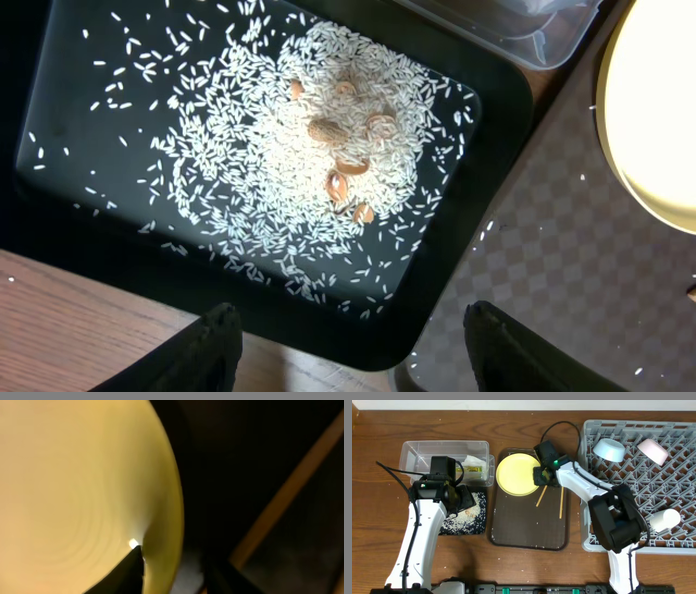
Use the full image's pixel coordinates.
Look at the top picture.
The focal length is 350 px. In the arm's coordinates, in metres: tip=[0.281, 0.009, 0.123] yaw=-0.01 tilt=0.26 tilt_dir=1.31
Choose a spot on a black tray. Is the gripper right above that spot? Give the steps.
Black tray: at (66, 186)
Going straight down, the gripper lands at: (335, 210)
Error right in the picture: about -0.164 m
Error up in the picture: about 0.014 m
Picture right, in the arm's axes = (cos(yaw), sin(yaw)) = (cos(-0.01), sin(-0.01)) = (1.000, -0.010)
Picture up, in the arm's axes = (-sin(yaw), cos(yaw)) = (0.010, 1.000)
Move = error right * picture right + error up * picture up = -0.164 * (1.000, -0.010) + 0.014 * (0.010, 1.000) = (-0.164, 0.016) m
New position = tip + move = (0.281, 0.009) + (-0.164, 0.016) = (0.117, 0.025) m
Length of the move = sqrt((-0.164)^2 + 0.016^2) = 0.165 m
Lined up (within 0.02 m)? 0.165 >= 0.02, so no
